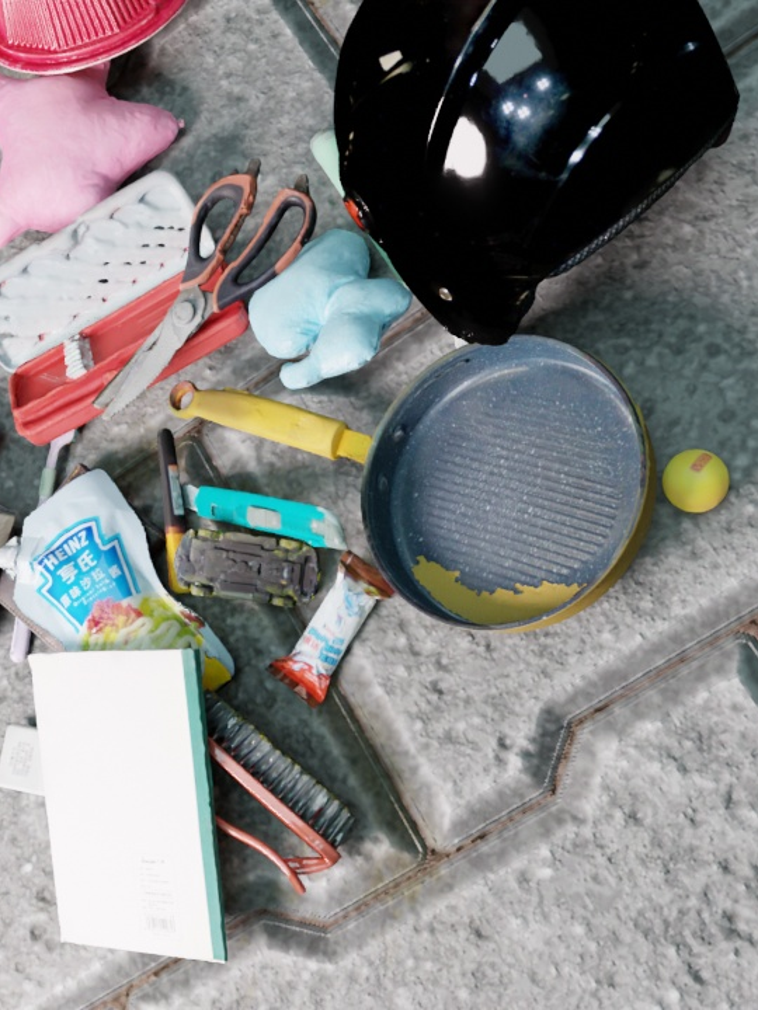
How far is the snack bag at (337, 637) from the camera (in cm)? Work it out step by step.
Endpoints: (372, 565), (292, 689)
Real size ≈ 10.3 cm
Size in the image = √((372 − 292)² + (689 − 565)²) = 148 px
Focal length ≈ 1290 px
Depth = focal length × real size / size in the image = 1290 × 10.3 / 148 = 89.8 cm
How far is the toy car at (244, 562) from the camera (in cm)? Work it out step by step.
Endpoints: (172, 557), (318, 576)
Real size ≈ 10.5 cm
Size in the image = √((318 − 172)² + (576 − 557)²) = 147 px
Depth = focal length × real size / size in the image = 1290 × 10.5 / 147 = 92.1 cm
